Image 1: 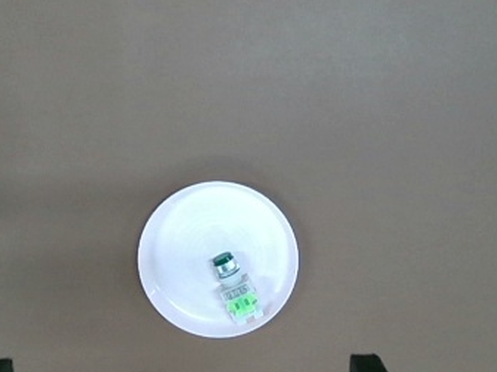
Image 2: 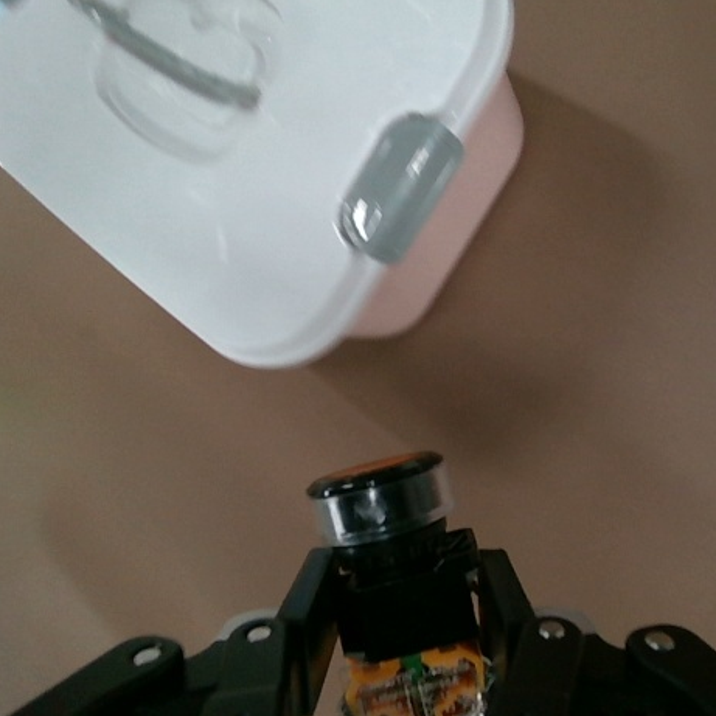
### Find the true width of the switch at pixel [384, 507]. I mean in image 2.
18 mm

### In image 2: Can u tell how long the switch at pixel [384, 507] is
32 mm

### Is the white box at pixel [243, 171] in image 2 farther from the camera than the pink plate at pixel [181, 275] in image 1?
No

